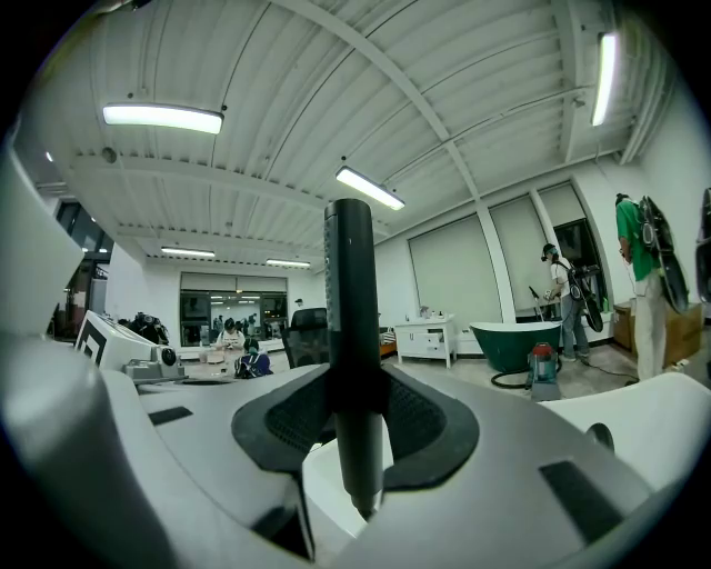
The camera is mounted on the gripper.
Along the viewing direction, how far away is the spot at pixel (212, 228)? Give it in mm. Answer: It's roughly 2848 mm from the lens.
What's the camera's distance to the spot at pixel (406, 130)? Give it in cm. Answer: I'd say 148.6 cm.
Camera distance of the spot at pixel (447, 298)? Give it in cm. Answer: The depth is 312.9 cm.
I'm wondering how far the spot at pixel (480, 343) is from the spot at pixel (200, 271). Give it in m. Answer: Roughly 7.343 m.
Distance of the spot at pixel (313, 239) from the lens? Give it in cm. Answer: It's 419.1 cm away.
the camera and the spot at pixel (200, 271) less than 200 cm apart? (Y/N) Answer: N
